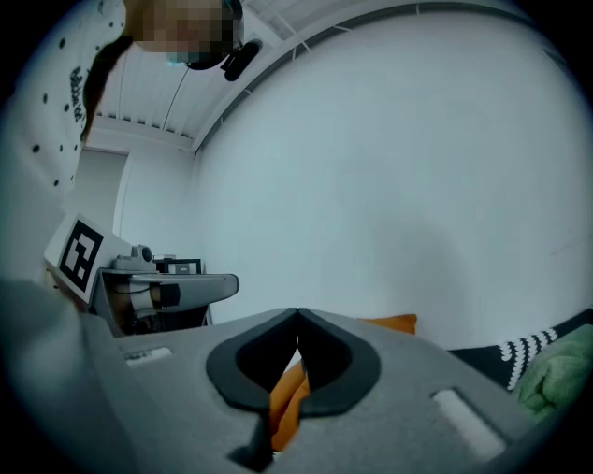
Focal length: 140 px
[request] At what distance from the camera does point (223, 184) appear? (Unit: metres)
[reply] 1.119 m or so.
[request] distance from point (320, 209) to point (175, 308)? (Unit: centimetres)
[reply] They're about 54.0 cm apart.
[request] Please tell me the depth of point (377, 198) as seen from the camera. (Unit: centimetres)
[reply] Approximately 43.4 cm.
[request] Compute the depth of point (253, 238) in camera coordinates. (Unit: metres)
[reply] Roughly 0.812 m from the viewpoint.
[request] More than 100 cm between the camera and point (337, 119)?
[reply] No
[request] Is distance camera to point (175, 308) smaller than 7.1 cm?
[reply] No
